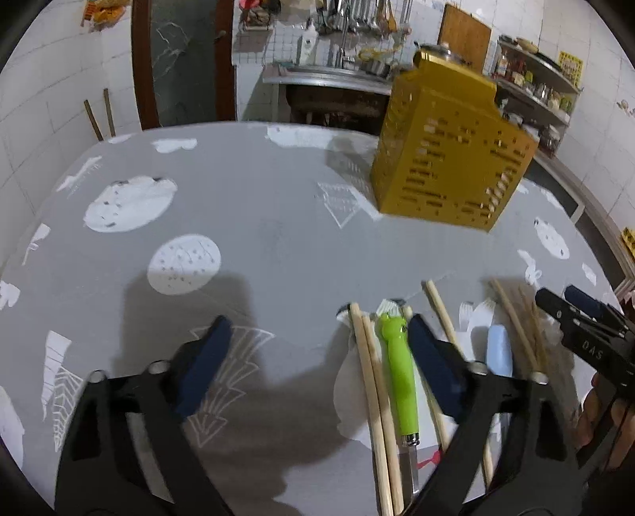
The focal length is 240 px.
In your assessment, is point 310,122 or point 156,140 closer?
point 156,140

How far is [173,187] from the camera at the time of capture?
0.730 ft

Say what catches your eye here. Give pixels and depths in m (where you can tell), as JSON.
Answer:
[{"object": "green-handled fork", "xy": [397, 377], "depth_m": 0.127}, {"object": "pale blue-handled utensil", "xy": [499, 349], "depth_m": 0.135}, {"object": "dark door", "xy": [183, 60]}, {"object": "yellow slotted utensil holder", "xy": [449, 159], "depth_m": 0.183}]

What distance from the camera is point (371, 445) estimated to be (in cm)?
10.3

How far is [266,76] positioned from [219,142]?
59.9 centimetres

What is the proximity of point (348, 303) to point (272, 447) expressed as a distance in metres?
0.105

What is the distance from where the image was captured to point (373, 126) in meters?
1.008

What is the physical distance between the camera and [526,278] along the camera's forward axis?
0.654 ft

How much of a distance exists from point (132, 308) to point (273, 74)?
917 millimetres

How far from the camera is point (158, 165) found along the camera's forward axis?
0.810ft

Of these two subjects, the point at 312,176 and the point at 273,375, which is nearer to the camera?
the point at 273,375

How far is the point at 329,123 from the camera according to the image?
1.000 m

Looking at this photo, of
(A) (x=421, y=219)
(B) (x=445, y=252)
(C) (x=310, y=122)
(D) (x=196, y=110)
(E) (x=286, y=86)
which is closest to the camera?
(B) (x=445, y=252)

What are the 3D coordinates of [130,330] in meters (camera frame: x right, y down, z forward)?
(-0.126, 0.053, 0.124)

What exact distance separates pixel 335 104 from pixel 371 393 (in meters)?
1.003

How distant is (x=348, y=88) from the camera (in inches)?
31.68

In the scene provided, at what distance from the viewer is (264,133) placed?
30.9 cm

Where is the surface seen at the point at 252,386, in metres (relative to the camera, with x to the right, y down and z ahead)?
(-0.037, 0.075, 0.120)
